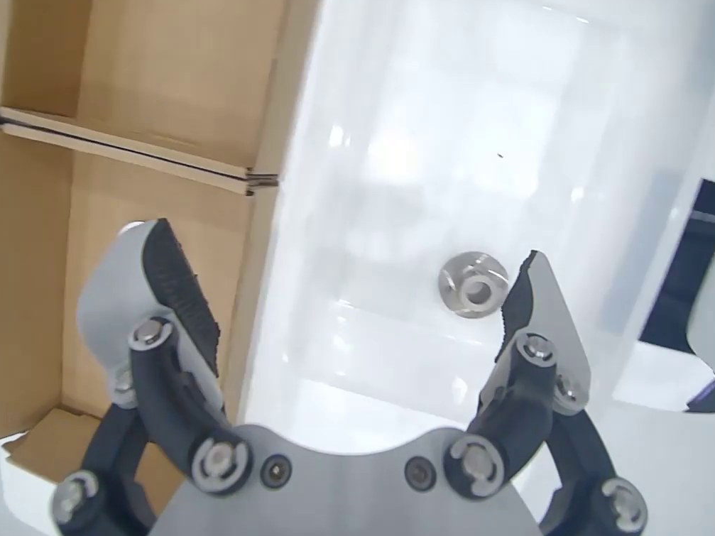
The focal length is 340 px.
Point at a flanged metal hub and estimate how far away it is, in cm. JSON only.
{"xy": [470, 287], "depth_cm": 26.8}
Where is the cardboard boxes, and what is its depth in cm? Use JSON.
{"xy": [35, 67], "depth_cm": 25.8}
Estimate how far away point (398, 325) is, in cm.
29.9
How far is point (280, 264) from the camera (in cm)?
30.2
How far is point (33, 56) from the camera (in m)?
0.253
